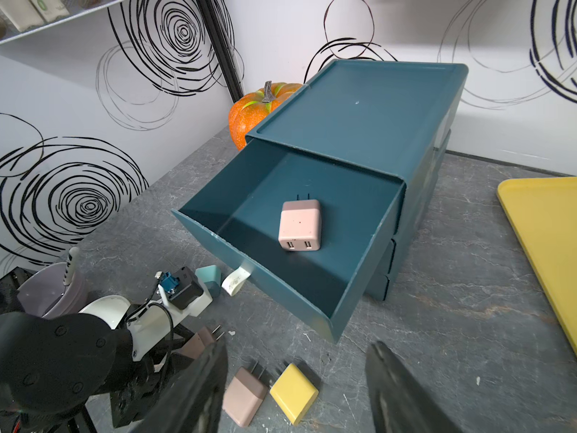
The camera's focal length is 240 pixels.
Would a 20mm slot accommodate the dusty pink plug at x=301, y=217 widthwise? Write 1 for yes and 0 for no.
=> 0
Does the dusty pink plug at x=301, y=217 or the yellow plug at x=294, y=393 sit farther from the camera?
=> the yellow plug
